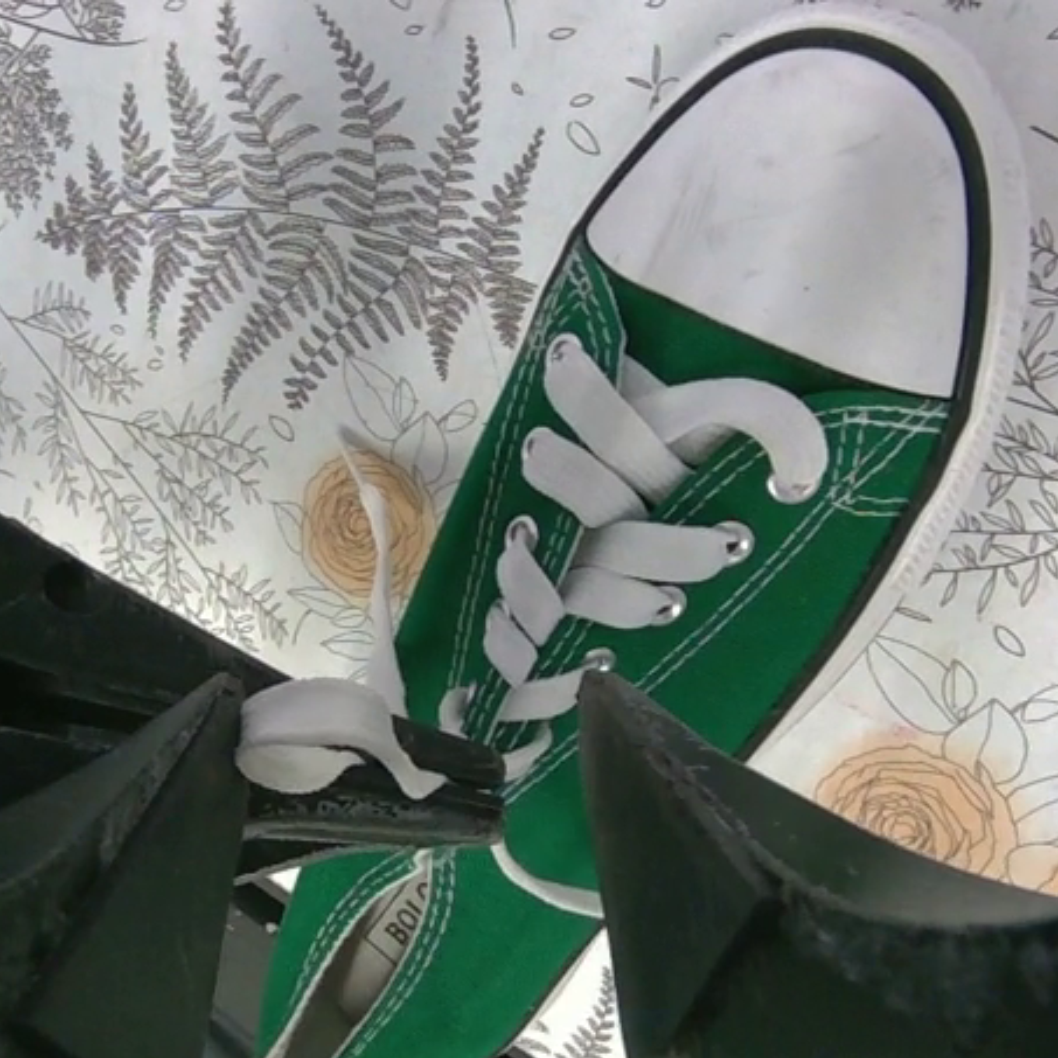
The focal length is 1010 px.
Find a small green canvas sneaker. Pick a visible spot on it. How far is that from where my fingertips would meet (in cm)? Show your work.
Where the fingertips would meet: pixel (412, 696), depth ≈ 14.9 cm
Small green canvas sneaker: pixel (720, 472), depth ≈ 18.2 cm
Forward = object depth - fingertip depth = 18.2 - 14.9 = 3.3 cm
Right of the fingertips ≈ 5.5 cm
Down from the fingertips ≈ -3.6 cm
Straight-line distance = sqrt(forward^2 + right^2 + down^2) = sqrt(3.3^2 + 5.5^2 + (-3.6)^2) = 7.4 cm
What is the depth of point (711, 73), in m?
0.179
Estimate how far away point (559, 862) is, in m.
0.200
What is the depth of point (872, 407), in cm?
17.5
